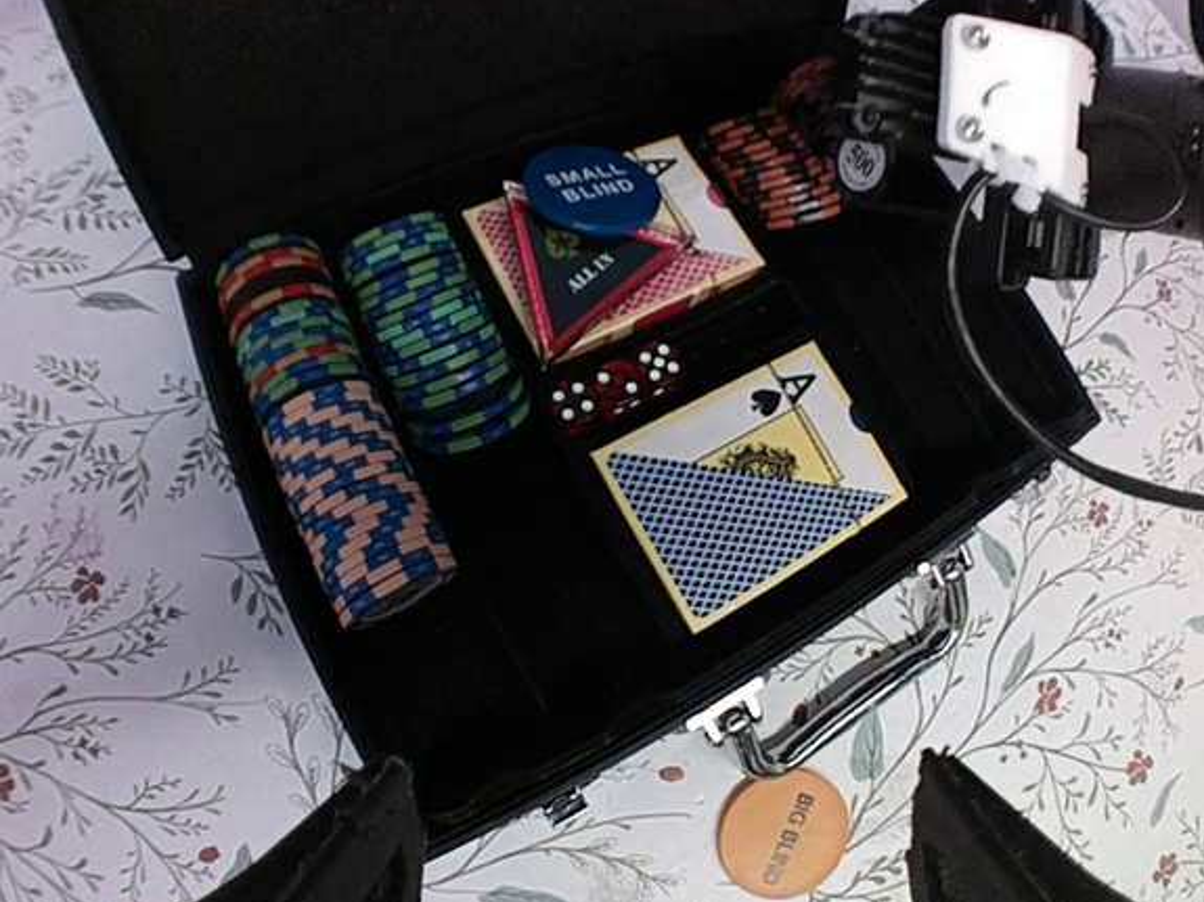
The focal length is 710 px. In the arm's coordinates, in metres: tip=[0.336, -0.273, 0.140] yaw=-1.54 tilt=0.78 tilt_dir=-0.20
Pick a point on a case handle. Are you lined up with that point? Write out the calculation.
Case handle: pixel (882, 677)
Where the gripper would land, going straight down: (591, 734)
Gap right in the image ≈ 0.105 m
Gap up in the image ≈ 0.013 m
Image right, in the arm's axes = (cos(yaw), sin(yaw)) = (cos(-1.54), sin(-1.54)) = (0.031, -1.000)
Image up, in the arm's axes = (-sin(yaw), cos(yaw)) = (1.000, 0.031)
Move = gap right × image right + gap up × image up = 0.105 × (0.031, -1.000) + 0.013 × (1.000, 0.031) = (0.016, -0.105) m
Target = tip + move = (0.336, -0.273) + (0.016, -0.105) = (0.352, -0.378) m
Distance to move = √(0.016² + (-0.105)²) = 0.106 m
Lined up (within 0.02 m)? 0.106 ≥ 0.02, so no
